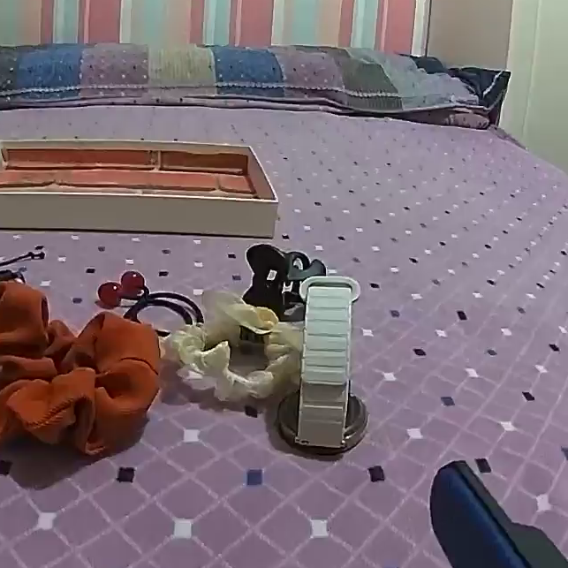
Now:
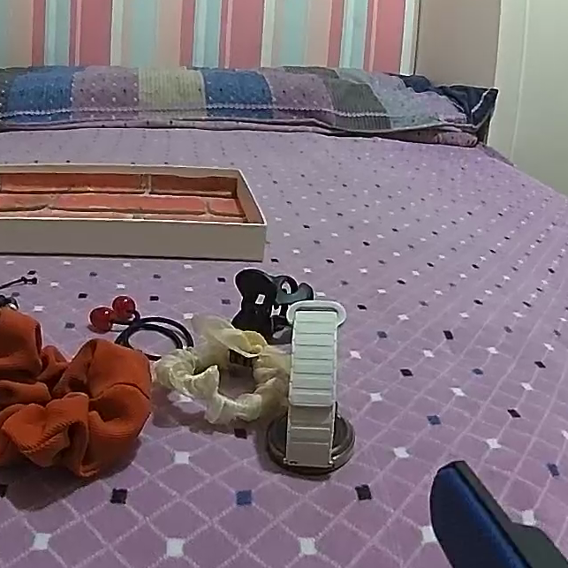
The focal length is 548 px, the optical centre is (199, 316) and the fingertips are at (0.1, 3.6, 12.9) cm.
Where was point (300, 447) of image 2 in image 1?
[312, 426]
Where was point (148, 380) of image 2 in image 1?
[157, 355]
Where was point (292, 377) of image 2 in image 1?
[305, 354]
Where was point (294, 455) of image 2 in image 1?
[306, 434]
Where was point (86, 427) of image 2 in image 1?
[92, 403]
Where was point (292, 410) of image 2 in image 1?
[304, 388]
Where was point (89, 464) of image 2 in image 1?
[96, 441]
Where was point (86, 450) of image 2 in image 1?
[92, 427]
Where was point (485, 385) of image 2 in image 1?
[499, 366]
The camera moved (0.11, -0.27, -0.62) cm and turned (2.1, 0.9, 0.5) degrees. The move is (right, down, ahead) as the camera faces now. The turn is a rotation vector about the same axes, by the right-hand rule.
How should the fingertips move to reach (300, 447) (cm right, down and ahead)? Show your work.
Same point in image 1: (312, 426)
Lens distortion: small
Corrected for the turn = (312, 426) rotated by (-2.1, -0.9, -0.5) degrees = (305, 446)
Parallax in x = 305 - 300 = 5 px, too small to triangulate
Depth by eye ≈ 23.8 cm
Right of the camera ≈ 4.6 cm
Down from the camera ≈ 5.9 cm
From the fingertips = (right, down, depth) - fingertips = (4.6, 5.9, 23.8) - (0.1, 3.6, 12.9) = (4.5, 2.3, 10.9) cm
Between the fingers? no
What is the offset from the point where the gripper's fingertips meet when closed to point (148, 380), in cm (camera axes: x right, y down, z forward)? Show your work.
Same point in image 1: (157, 355)
Lens distortion: small
Corrected for the turn = (157, 355) rotated by (-2.1, -0.9, -0.5) degrees = (149, 376)
Parallax in y = 376 - 380 = -4 px, too small to triangulate
Depth by eye ≈ 25.4 cm
Right of the camera = (x - centre x) * depth / focal length = (148 - 199) * 25.4 / 548 = -2.4 cm
Down from the camera = (y - centre y) * depth / focal length = (380 - 316) * 25.4 / 548 = 3.0 cm
From the fingertips = (right, down, depth) - fingertips = (-2.4, 3.0, 25.4) - (0.1, 3.6, 12.9) = (-2.5, -0.6, 12.5) cm
Between the fingers? no
